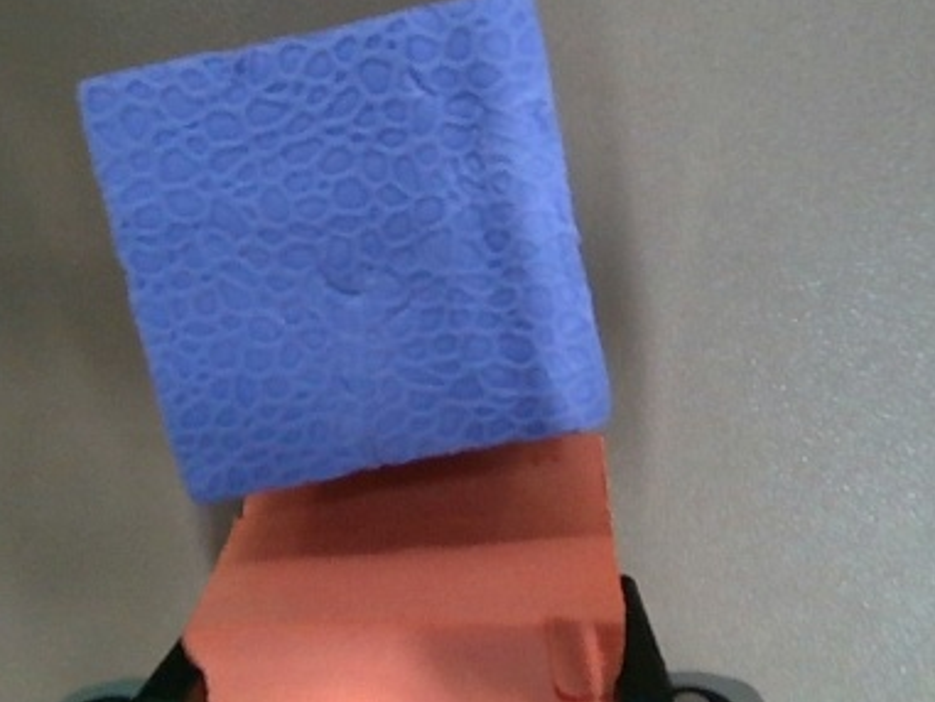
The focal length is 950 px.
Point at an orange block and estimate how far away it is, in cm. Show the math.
Location: (403, 636)
Endpoints: (208, 690), (622, 639)
Size in the image = sqrt((622 - 208)**2 + (690 - 639)**2) = 417 px
Actual size ~ 5.5 cm
Distance from the camera = focal length * actual size / size in the image = 950 * 5.5 / 417 = 12.5 cm
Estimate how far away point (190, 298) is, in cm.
12.2
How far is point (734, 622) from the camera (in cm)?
19.3
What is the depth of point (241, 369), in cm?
12.3
